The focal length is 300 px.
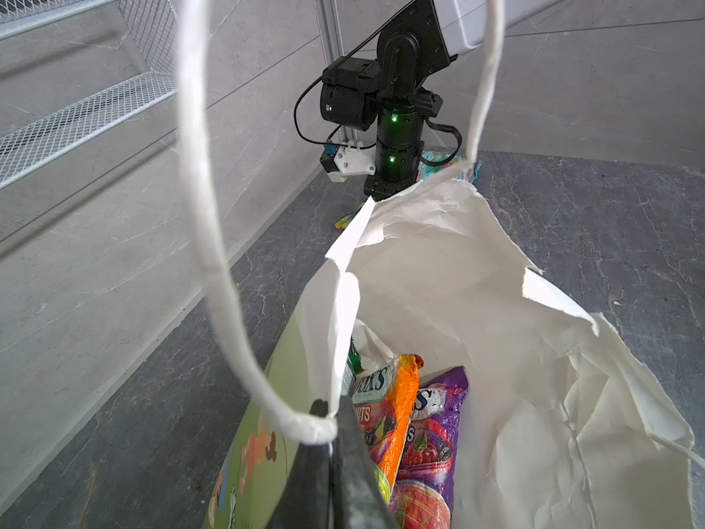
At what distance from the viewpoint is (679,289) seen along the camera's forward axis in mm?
382

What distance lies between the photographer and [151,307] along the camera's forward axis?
0.46 m

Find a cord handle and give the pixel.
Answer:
(204,184)

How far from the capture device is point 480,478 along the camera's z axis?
0.28m

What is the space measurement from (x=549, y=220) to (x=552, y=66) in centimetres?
28.2

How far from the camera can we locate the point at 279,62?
0.57 meters

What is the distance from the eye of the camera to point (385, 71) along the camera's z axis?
0.30m

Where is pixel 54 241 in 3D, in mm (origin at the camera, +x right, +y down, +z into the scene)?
(-367, -26, 339)

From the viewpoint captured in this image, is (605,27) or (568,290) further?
(605,27)

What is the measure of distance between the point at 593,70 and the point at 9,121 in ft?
2.73

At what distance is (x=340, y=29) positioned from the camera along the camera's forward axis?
65.2cm

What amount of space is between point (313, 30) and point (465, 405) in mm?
717

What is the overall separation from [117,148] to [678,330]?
0.70 metres

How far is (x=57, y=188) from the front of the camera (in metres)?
0.33

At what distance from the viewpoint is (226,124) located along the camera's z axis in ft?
1.64

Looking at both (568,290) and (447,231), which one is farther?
(568,290)

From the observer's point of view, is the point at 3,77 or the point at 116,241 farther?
the point at 116,241

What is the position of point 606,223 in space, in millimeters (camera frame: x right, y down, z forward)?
(375, -58, 463)
